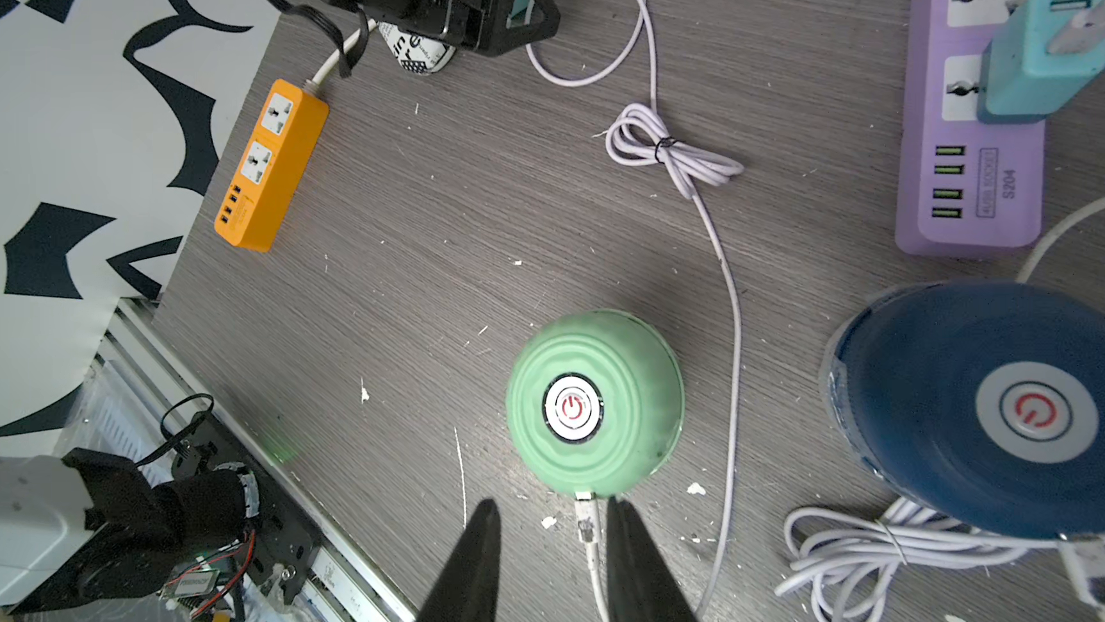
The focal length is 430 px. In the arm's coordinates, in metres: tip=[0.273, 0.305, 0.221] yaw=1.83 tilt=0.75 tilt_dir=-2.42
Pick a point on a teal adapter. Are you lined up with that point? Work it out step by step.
Teal adapter: pixel (1034, 80)
Going straight down, the gripper lands at: (652, 445)
Gap right in the image ≈ 0.161 m
Gap up in the image ≈ 0.144 m
Image right, in the arm's axes = (cos(yaw), sin(yaw)) = (cos(1.83), sin(1.83)) = (-0.256, 0.967)
Image up, in the arm's axes = (-sin(yaw), cos(yaw)) = (-0.967, -0.256)
Move = gap right * image right + gap up * image up = 0.161 * (-0.256, 0.967) + 0.144 * (-0.967, -0.256) = (-0.180, 0.119) m
Goal = tip + move = (0.273, 0.305) + (-0.180, 0.119) = (0.093, 0.424) m
Distance to move = sqrt((-0.180)^2 + 0.119^2) = 0.216 m
Lined up (within 0.02 m)? 0.216 >= 0.02, so no
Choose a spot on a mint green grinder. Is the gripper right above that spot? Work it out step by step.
Mint green grinder: pixel (594, 392)
Going straight down, the gripper lands at: (652, 445)
Gap right in the image ≈ -0.024 m
Gap up in the image ≈ 0.020 m
Image right, in the arm's axes = (cos(yaw), sin(yaw)) = (cos(1.83), sin(1.83)) = (-0.256, 0.967)
Image up, in the arm's axes = (-sin(yaw), cos(yaw)) = (-0.967, -0.256)
Move = gap right * image right + gap up * image up = -0.024 * (-0.256, 0.967) + 0.020 * (-0.967, -0.256) = (-0.013, -0.028) m
Goal = tip + move = (0.273, 0.305) + (-0.013, -0.028) = (0.260, 0.277) m
Distance to move = sqrt((-0.013)^2 + (-0.028)^2) = 0.031 m
Lined up (within 0.02 m)? 0.031 >= 0.02, so no
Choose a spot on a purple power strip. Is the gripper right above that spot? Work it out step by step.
Purple power strip: pixel (970, 165)
Going straight down, the gripper lands at: (652, 445)
Gap right in the image ≈ 0.152 m
Gap up in the image ≈ 0.126 m
Image right, in the arm's axes = (cos(yaw), sin(yaw)) = (cos(1.83), sin(1.83)) = (-0.256, 0.967)
Image up, in the arm's axes = (-sin(yaw), cos(yaw)) = (-0.967, -0.256)
Move = gap right * image right + gap up * image up = 0.152 * (-0.256, 0.967) + 0.126 * (-0.967, -0.256) = (-0.161, 0.115) m
Goal = tip + move = (0.273, 0.305) + (-0.161, 0.115) = (0.112, 0.420) m
Distance to move = sqrt((-0.161)^2 + 0.115^2) = 0.198 m
Lined up (within 0.02 m)? 0.198 >= 0.02, so no
